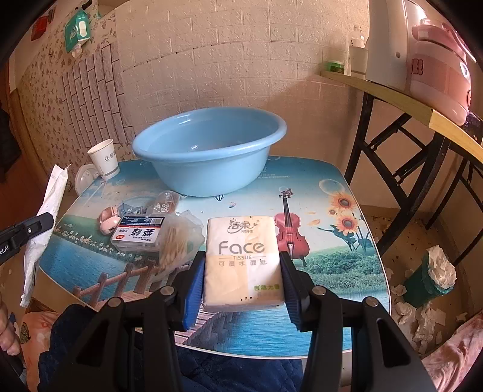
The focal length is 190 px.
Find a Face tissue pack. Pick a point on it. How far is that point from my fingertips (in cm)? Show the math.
Where the fingertips would meet: pixel (243, 258), depth: about 12.9 cm
Face tissue pack: pixel (242, 266), depth: about 10.5 cm
Forward = object depth - fingertip depth = 10.5 - 12.9 = -2.4 cm
Right of the fingertips: about -0.1 cm
Down from the fingertips: about -0.2 cm
Total distance = sqrt(forward^2 + right^2 + down^2) = sqrt((-2.4)^2 + (-0.1)^2 + (-0.2)^2) = 2.4 cm
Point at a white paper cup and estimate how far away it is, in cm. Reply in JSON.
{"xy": [103, 153], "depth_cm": 31.8}
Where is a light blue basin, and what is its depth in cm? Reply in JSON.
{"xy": [212, 151], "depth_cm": 19.1}
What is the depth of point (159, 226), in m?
0.208
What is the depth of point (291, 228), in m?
0.235
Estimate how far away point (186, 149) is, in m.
0.374
